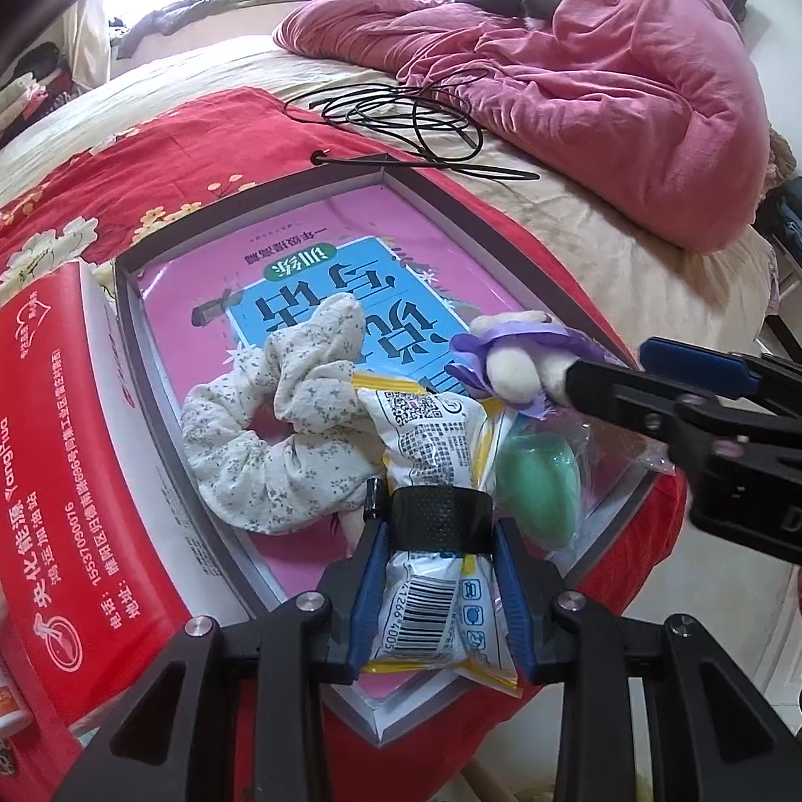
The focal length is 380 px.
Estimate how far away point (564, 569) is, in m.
0.156
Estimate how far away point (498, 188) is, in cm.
31.8
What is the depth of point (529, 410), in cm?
13.9
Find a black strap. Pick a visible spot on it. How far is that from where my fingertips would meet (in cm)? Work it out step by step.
Where the fingertips would meet: pixel (442, 529), depth: about 13.1 cm
Black strap: pixel (428, 519), depth: about 10.6 cm
Ahead = object depth - fingertip depth = 10.6 - 13.1 = -2.5 cm
Right of the fingertips: about -0.4 cm
Down from the fingertips: about -1.0 cm
Total distance = sqrt(ahead^2 + right^2 + down^2) = sqrt((-2.5)^2 + (-0.4)^2 + (-1.0)^2) = 2.7 cm
